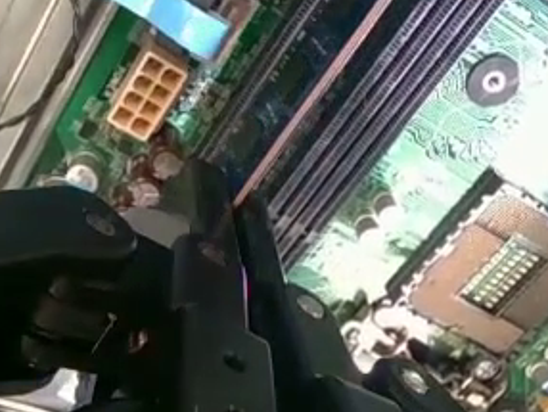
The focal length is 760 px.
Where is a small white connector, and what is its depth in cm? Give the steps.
Location: (148, 92)
Opposite edges: (123, 133), (170, 52)
Size in pixels = √((170 − 123)² + (133 − 52)²) = 94 px
True size ≈ 2.0 cm
Depth = focal length × true size ÷ size in pixels = 760 × 2.0 ÷ 94 = 16.2 cm
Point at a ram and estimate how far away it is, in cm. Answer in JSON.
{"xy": [353, 35], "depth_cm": 15.7}
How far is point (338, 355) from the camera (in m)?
0.112
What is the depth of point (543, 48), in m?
0.167
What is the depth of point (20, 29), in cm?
17.8
